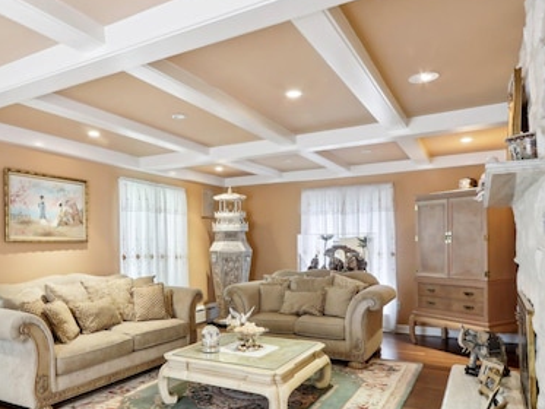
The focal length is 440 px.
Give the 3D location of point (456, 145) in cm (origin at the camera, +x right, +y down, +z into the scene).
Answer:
(211, -66, 549)

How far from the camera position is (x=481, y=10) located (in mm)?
2487

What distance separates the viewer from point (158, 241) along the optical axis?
5993 mm

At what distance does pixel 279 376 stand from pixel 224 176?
483 centimetres

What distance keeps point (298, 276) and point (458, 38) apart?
10.6ft

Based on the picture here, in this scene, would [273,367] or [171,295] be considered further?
[171,295]

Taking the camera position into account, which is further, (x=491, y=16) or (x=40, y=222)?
(x=40, y=222)

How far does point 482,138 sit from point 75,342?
4.70m

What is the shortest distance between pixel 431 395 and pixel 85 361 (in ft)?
9.31

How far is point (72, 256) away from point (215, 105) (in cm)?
256

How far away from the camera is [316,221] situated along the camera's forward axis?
270 inches

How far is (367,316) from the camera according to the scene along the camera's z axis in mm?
4435

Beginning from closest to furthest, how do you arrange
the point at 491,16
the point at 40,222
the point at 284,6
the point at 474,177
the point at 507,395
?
1. the point at 284,6
2. the point at 491,16
3. the point at 507,395
4. the point at 40,222
5. the point at 474,177

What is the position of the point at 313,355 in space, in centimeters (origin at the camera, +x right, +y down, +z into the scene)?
(32, 124, 354)

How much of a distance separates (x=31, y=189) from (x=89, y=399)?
7.24 feet

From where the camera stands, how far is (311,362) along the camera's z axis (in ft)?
11.4

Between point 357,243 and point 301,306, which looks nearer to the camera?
point 301,306

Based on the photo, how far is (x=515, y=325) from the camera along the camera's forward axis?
17.2 ft

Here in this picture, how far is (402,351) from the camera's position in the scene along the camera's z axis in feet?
16.9

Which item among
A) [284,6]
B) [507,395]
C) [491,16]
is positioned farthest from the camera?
[507,395]

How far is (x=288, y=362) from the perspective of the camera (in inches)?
122

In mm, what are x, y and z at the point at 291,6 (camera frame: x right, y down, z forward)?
(70, -860, 2025)

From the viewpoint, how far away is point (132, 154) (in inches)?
214
